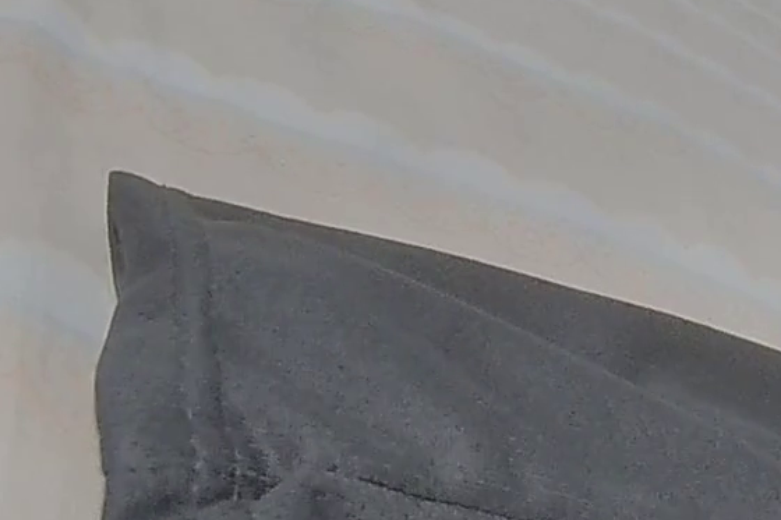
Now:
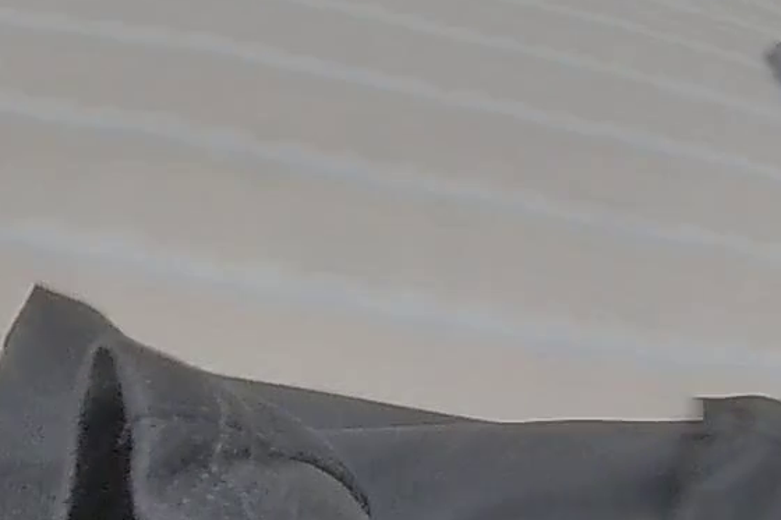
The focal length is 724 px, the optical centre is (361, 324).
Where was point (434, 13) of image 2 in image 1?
[761, 32]
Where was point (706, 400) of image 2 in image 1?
out of view
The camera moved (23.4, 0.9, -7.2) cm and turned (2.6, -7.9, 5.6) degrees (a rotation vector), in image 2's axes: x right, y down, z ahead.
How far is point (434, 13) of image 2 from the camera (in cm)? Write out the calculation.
Same point in image 1: (761, 32)
Lens distortion: too large to triangulate
Estimated depth ≈ 43.7 cm
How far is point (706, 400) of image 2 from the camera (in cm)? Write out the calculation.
Same point in image 1: out of view, so can't triangulate
Estimated depth ≈ 26.2 cm
